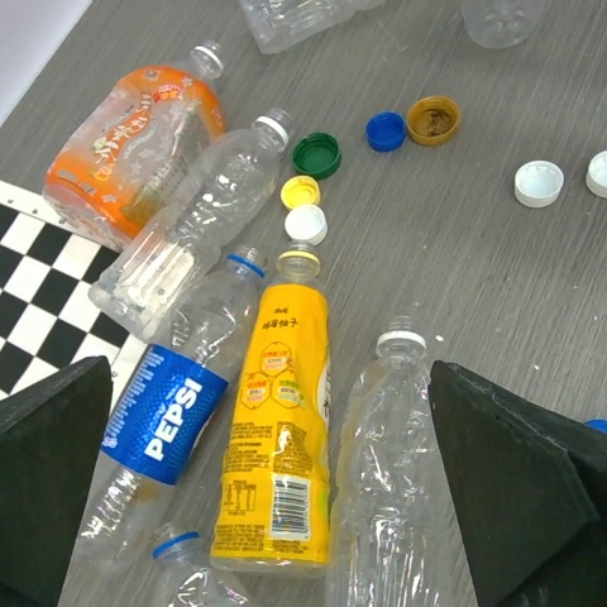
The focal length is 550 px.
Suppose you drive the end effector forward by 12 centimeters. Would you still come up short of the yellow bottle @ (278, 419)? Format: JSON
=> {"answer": false}
